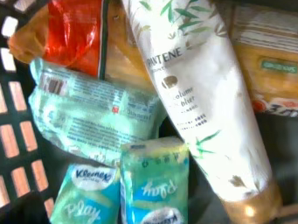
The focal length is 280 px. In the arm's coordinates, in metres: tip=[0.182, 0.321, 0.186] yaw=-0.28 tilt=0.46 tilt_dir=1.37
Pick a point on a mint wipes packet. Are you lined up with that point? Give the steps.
Mint wipes packet: pixel (88, 118)
Going straight down, the gripper lands at: (191, 152)
Offset right in the picture ≈ -0.084 m
Offset up in the picture ≈ 0.024 m
Picture right, in the arm's axes = (cos(yaw), sin(yaw)) = (cos(-0.28), sin(-0.28)) = (0.961, -0.276)
Picture up, in the arm's axes = (-sin(yaw), cos(yaw)) = (0.276, 0.961)
Move = offset right * picture right + offset up * picture up = -0.084 * (0.961, -0.276) + 0.024 * (0.276, 0.961) = (-0.074, 0.046) m
Goal = tip + move = (0.182, 0.321) + (-0.074, 0.046) = (0.108, 0.367) m
Distance to move = sqrt((-0.074)^2 + 0.046^2) = 0.087 m
Lined up (within 0.02 m)? 0.087 >= 0.02, so no
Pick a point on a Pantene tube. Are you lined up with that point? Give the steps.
Pantene tube: pixel (194, 70)
Going straight down, the gripper lands at: (191, 152)
Offset right in the picture ≈ 0.002 m
Offset up in the picture ≈ 0.059 m
Picture right, in the arm's axes = (cos(yaw), sin(yaw)) = (cos(-0.28), sin(-0.28)) = (0.961, -0.276)
Picture up, in the arm's axes = (-sin(yaw), cos(yaw)) = (0.276, 0.961)
Move = offset right * picture right + offset up * picture up = 0.002 * (0.961, -0.276) + 0.059 * (0.276, 0.961) = (0.018, 0.056) m
Goal = tip + move = (0.182, 0.321) + (0.018, 0.056) = (0.200, 0.377) m
Distance to move = sqrt(0.018^2 + 0.056^2) = 0.059 m
Lined up (within 0.02 m)? 0.059 >= 0.02, so no
